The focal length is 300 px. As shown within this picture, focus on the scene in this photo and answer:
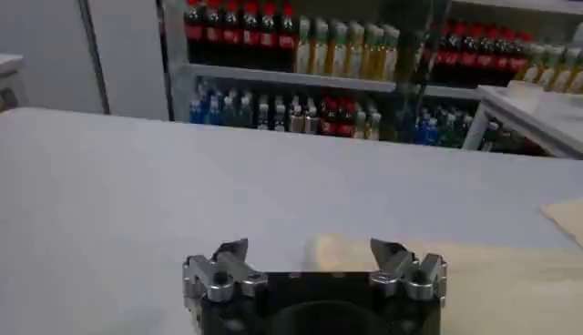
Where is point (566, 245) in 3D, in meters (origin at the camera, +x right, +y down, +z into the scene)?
(0.337, 0.091, 0.368)

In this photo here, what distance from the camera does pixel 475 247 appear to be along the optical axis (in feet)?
1.144

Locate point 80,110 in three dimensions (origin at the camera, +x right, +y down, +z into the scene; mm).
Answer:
(-1376, -395, 1936)

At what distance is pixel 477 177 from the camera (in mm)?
495

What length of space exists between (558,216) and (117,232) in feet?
1.858

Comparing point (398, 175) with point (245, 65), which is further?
point (245, 65)

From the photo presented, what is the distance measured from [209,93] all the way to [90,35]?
910mm

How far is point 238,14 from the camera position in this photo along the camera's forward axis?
3.801 feet

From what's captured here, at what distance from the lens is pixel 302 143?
53.1cm

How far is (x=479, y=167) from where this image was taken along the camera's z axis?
1.721ft

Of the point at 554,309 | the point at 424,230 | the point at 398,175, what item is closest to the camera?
the point at 554,309

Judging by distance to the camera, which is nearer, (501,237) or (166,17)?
(501,237)

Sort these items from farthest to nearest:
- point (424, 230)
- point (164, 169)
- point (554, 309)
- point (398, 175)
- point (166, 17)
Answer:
point (166, 17) > point (398, 175) > point (164, 169) > point (424, 230) > point (554, 309)

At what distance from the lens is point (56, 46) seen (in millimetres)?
1739

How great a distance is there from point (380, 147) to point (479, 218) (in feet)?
0.685

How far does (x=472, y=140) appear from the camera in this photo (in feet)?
3.923

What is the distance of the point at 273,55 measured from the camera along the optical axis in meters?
1.239

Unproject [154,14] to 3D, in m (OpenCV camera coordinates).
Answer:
(-0.765, -0.872, 1.653)

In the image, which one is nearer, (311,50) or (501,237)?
(501,237)

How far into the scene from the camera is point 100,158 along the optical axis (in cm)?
42.4

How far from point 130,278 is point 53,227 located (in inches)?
4.57

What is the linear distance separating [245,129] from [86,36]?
1.733 m

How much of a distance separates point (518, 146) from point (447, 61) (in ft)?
1.858
